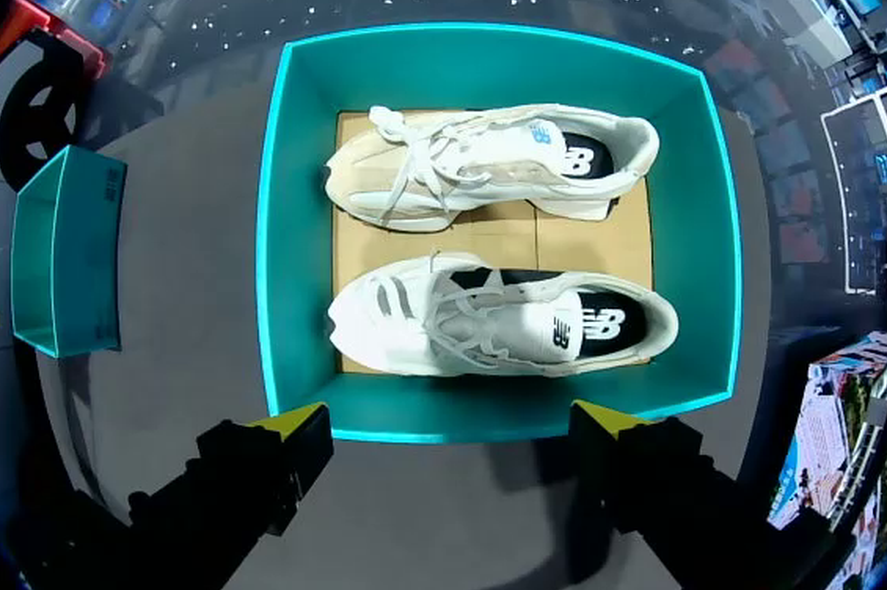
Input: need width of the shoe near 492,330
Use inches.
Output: ~3.1in
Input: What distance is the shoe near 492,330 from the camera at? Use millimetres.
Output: ~236mm
